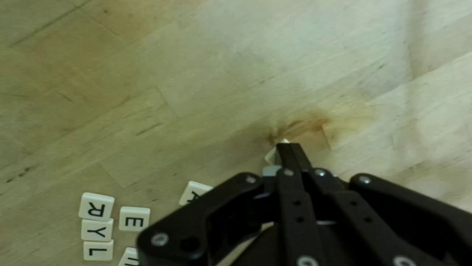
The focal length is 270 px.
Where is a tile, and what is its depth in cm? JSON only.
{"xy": [96, 203], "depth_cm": 16.9}
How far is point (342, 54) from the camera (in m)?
0.150
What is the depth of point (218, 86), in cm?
14.9
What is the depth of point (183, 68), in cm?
14.1
